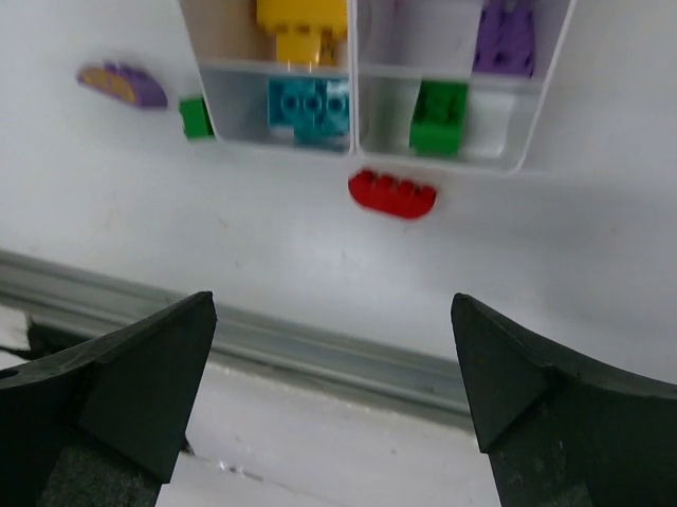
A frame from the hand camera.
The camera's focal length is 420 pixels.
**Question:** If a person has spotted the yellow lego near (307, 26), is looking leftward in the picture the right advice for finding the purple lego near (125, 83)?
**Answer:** yes

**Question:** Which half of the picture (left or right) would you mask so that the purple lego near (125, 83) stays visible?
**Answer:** right

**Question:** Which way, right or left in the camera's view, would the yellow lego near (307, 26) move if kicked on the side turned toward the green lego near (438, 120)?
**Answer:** left

